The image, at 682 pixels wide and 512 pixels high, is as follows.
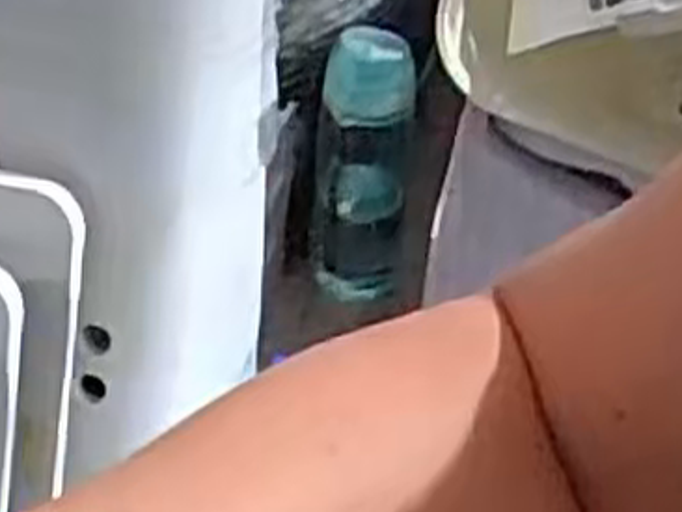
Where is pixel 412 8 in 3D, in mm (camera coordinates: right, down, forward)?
(64, -220, 1282)

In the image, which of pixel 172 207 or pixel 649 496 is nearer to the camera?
pixel 649 496

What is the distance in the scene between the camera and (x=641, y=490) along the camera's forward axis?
362 millimetres

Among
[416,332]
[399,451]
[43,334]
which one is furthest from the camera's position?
[43,334]

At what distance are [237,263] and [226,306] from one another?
1.35 inches

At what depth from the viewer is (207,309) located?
973mm

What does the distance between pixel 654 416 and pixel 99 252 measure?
58.6 centimetres

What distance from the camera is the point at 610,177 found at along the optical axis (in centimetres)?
109.0

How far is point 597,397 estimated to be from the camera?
1.177 feet

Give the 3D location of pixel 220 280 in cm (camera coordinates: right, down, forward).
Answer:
(-8.1, 1.7, 96.4)

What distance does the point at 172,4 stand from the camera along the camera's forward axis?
2.940 ft

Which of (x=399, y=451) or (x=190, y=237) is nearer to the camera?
(x=399, y=451)

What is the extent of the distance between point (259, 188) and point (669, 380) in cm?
61.6

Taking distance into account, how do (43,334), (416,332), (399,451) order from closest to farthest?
(399,451), (416,332), (43,334)

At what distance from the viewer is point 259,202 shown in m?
0.95

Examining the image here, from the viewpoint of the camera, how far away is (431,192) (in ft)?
3.81

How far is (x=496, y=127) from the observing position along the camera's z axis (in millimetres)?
1024

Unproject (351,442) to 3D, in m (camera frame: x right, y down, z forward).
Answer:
(0.002, 0.040, 0.305)

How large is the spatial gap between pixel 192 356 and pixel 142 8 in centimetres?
24.4

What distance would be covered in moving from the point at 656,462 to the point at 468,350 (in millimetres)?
60

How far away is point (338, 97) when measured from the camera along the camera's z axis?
1.05m
